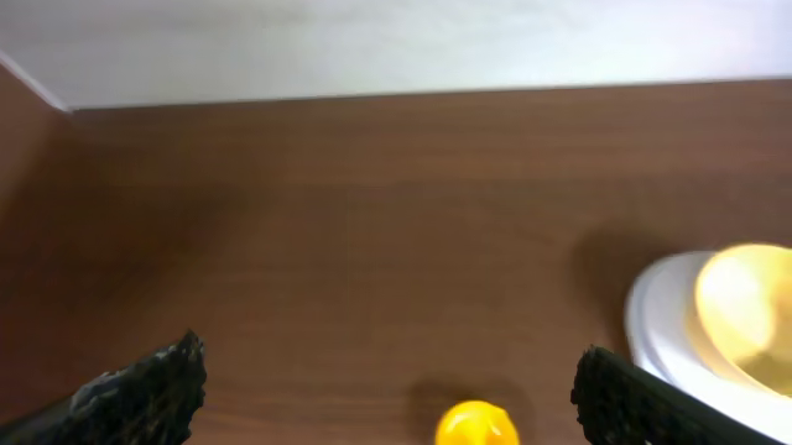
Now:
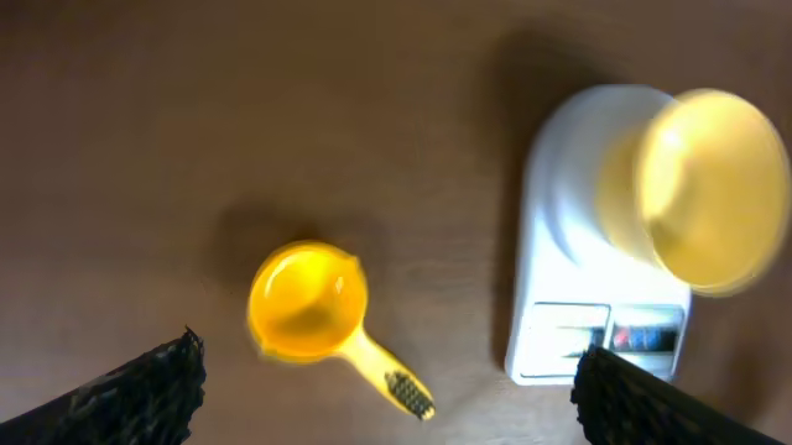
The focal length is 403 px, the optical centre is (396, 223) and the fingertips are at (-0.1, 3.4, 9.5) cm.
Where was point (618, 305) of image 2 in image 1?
out of view
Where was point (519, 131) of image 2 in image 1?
[611, 304]
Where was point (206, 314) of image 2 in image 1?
out of view
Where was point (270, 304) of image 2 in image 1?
out of view
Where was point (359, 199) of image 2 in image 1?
[498, 368]
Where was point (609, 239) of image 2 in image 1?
[714, 372]
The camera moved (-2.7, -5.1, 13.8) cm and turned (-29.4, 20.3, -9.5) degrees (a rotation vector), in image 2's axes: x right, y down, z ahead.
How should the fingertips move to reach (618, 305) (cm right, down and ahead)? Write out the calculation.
Match in image 1: out of view, so can't triangulate
Estimated depth ≈ 29.9 cm
Right of the camera ≈ 16.6 cm
Down from the camera ≈ 6.2 cm
From the fingertips = (right, down, depth) - fingertips = (16.6, 6.2, 29.9) - (-0.1, 3.4, 9.5) = (16.7, 2.8, 20.4) cm
If I closed now, would that point be between the fingertips? no
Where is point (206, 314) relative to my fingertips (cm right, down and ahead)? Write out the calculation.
Match in image 1: out of view, so can't triangulate
Estimated depth ≈ 23.9 cm
Right of the camera ≈ -11.4 cm
Down from the camera ≈ 5.5 cm
From the fingertips = (right, down, depth) - fingertips = (-11.4, 5.5, 23.9) - (-0.1, 3.4, 9.5) = (-11.3, 2.1, 14.4) cm
If I closed now, would that point be between the fingertips? no
